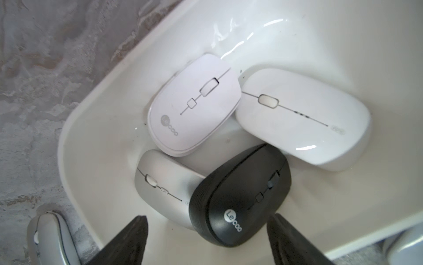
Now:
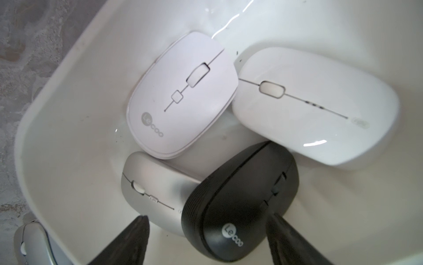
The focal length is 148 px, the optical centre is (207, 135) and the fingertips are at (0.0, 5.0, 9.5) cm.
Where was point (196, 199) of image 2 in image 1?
[203, 189]
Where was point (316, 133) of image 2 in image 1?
[304, 138]
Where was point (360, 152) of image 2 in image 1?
[339, 154]
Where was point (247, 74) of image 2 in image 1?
[249, 88]
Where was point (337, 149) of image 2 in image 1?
[321, 151]
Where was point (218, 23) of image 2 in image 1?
[226, 48]
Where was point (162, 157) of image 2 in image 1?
[175, 154]
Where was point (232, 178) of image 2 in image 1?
[233, 172]
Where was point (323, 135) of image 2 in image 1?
[309, 139]
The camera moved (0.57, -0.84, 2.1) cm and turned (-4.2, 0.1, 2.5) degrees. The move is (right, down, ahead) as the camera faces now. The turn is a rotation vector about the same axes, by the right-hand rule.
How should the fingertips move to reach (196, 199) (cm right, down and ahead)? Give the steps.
In image 1: (203, 189)
Lens distortion: small
Corrected for the turn = (203, 189) rotated by (4.2, -0.1, -2.5) degrees = (205, 177)
Shift in y = 177 - 199 = -22 px
Pixels from centre = 177 - 135 = 42 px
Depth = (focal length * move down - pixels from centre * move ahead) / shift = (148 * (-0.84) - 42 * 2.1) / (-22) = (-124.32 - 88.2) / (-22) = -212.52 / (-22) = 9.7 cm
Right of the camera ~ -0.7 cm
Down from the camera ~ 3.9 cm
Offset = (right, down, depth) - fingertips = (-0.7, 3.9, 9.7) - (0.0, 5.0, 9.5) = (-0.7, -1.1, 0.2) cm
Would the fingertips close on that exact spot? maybe
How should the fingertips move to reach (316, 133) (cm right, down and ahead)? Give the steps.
In image 1: (304, 138)
Lens distortion: small, but non-square pixels can throw off triangulation
Estimated depth ~ 9.0 cm
Right of the camera = (x - centre x) * depth / focal length = (316 - 207) * 9.0 / 148 = 6.6 cm
Down from the camera = (y - centre y) * depth / focal length = (133 - 135) * 9.0 / 148 = -0.1 cm
Offset = (right, down, depth) - fingertips = (6.6, -0.1, 9.0) - (0.0, 5.0, 9.5) = (6.6, -5.1, -0.5) cm
Would the fingertips close on that exact spot? no
